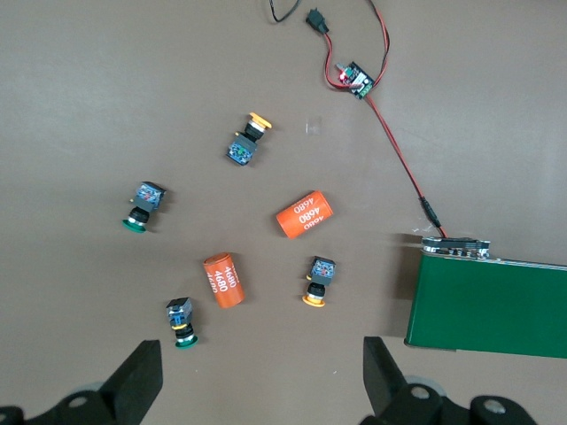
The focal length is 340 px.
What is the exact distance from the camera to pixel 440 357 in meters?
0.629

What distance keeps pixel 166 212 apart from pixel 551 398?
793 millimetres

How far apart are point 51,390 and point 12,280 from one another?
211 millimetres

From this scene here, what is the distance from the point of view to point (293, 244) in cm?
58.5

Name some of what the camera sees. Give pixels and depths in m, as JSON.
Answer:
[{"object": "long dark-green conveyor belt", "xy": [487, 305], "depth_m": 0.538}, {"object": "small circuit board", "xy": [356, 80], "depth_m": 0.533}]

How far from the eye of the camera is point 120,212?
564 mm

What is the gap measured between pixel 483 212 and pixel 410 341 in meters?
0.252

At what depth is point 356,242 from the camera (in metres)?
0.587

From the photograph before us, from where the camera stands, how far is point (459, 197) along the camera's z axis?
57.8 centimetres

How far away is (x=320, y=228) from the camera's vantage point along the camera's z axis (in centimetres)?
58.2

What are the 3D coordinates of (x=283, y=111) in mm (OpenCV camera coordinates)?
(-5, -168, 547)

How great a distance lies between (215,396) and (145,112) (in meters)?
0.511

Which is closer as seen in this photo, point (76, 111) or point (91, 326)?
point (76, 111)

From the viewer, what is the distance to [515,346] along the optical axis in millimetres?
549

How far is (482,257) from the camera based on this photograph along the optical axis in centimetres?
54.1

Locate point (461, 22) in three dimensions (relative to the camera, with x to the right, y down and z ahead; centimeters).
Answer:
(27.4, -30.4, 53.2)

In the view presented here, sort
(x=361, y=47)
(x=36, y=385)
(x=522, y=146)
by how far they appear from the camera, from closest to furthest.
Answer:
(x=361, y=47) → (x=522, y=146) → (x=36, y=385)

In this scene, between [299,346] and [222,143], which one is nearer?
[222,143]
